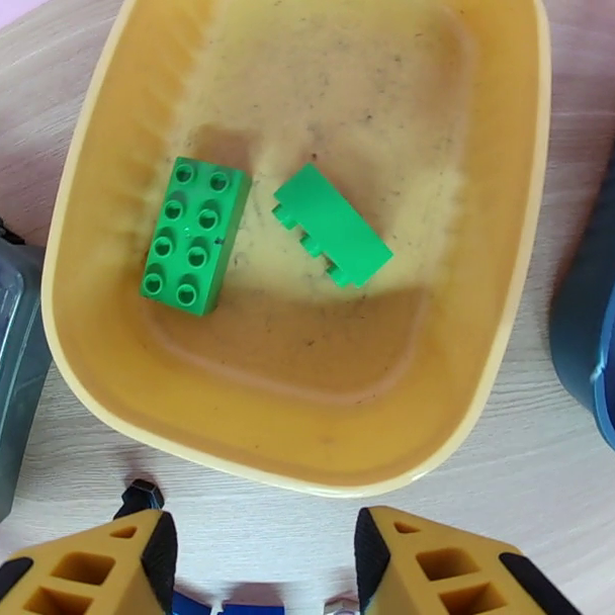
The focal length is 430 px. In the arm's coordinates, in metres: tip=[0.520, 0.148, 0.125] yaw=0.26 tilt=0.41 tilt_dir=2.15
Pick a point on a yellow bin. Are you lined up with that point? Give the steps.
Yellow bin: pixel (315, 387)
Going straight down, the gripper lands at: (291, 422)
Offset right in the image: about 0.008 m
Offset up in the image: about 0.007 m
Image right, in the arm's axes = (cos(yaw), sin(yaw)) = (cos(0.26), sin(0.26)) = (0.966, 0.257)
Image up, in the arm's axes = (-sin(yaw), cos(yaw)) = (-0.257, 0.966)
Move = offset right * image right + offset up * image up = 0.008 * (0.966, 0.257) + 0.007 * (-0.257, 0.966) = (0.006, 0.009) m
New position = tip + move = (0.520, 0.148) + (0.006, 0.009) = (0.526, 0.157) m
Distance to move = sqrt(0.006^2 + 0.009^2) = 0.011 m
Lined up (within 0.02 m)? 0.011 < 0.02, so yes
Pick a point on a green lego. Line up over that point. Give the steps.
Green lego: pixel (204, 199)
Going straight down, the gripper lands at: (291, 422)
Offset right in the image: about -0.036 m
Offset up in the image: about 0.090 m
Image right, in the arm's axes = (cos(yaw), sin(yaw)) = (cos(0.26), sin(0.26)) = (0.966, 0.257)
Image up, in the arm's axes = (-sin(yaw), cos(yaw)) = (-0.257, 0.966)
Move = offset right * image right + offset up * image up = -0.036 * (0.966, 0.257) + 0.090 * (-0.257, 0.966) = (-0.058, 0.078) m
New position = tip + move = (0.520, 0.148) + (-0.058, 0.078) = (0.462, 0.226) m
Distance to move = sqrt((-0.058)^2 + 0.078^2) = 0.097 m
Already lined up (within 0.02 m)? 0.097 >= 0.02, so no
